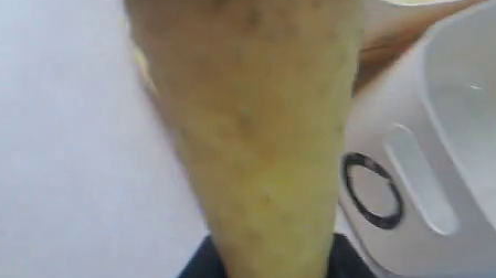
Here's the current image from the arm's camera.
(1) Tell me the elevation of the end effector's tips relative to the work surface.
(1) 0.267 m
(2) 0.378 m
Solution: 1
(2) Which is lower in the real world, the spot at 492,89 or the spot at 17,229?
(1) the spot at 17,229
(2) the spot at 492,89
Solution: 1
